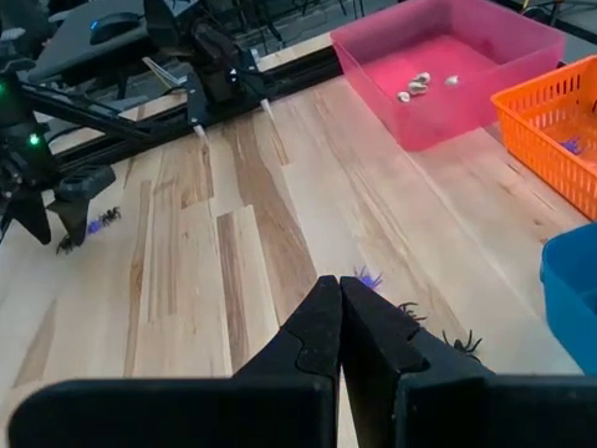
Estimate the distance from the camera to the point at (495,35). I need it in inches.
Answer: Somewhere near 19.4 inches.
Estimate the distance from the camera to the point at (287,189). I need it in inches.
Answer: Somewhere near 18.0 inches.
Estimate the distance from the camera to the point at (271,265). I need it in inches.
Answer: Somewhere near 15.1 inches.
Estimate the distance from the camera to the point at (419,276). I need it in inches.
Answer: Somewhere near 12.9 inches.
